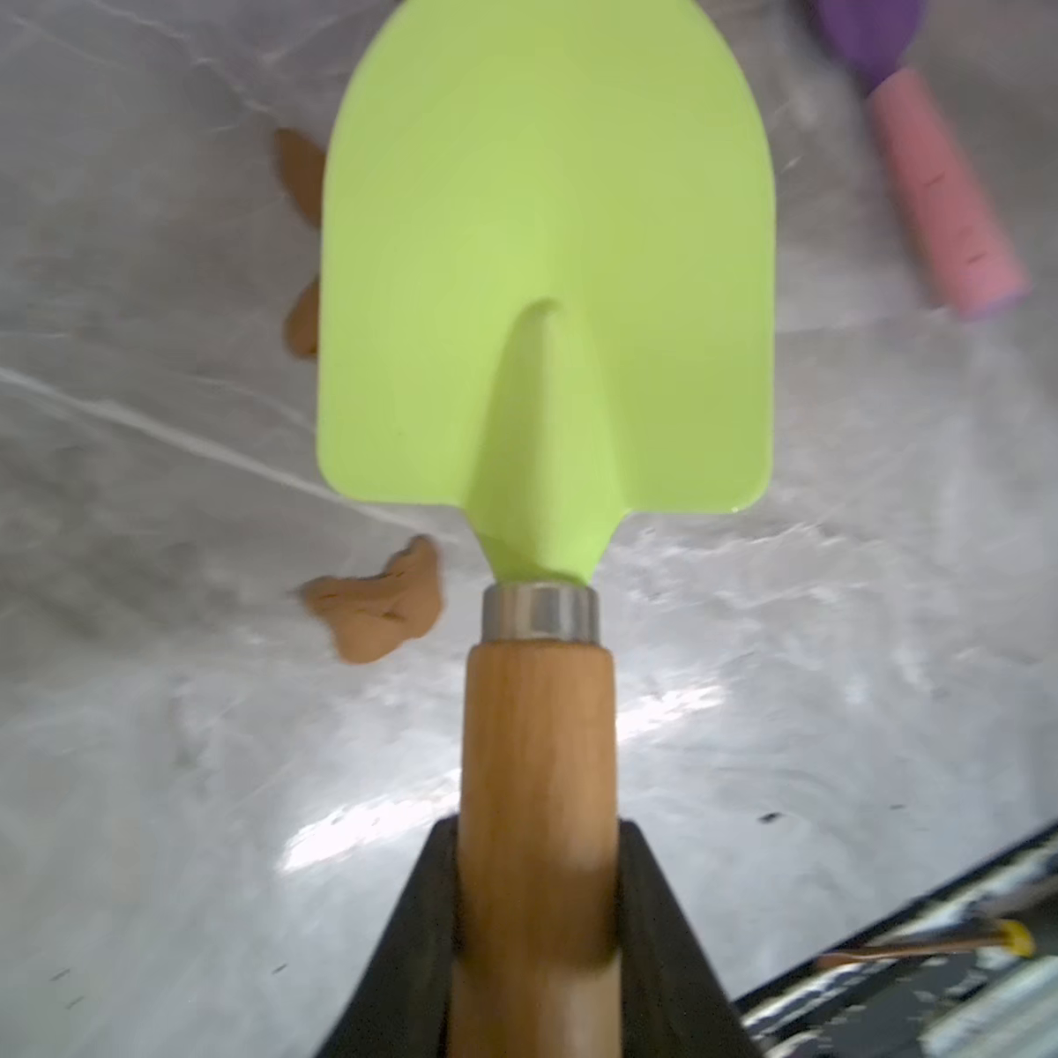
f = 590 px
Give three numbers, x, y, z, in centimetres: the position of the green hand trowel relative to the camera, with axes x forward, y right, z up.
=> (9.4, 0.3, 3.1)
In centimetres, what is the displacement from the camera's optical center to the pink handle? Use the axes x forward, y right, z up.
=> (23.7, 17.5, 10.2)
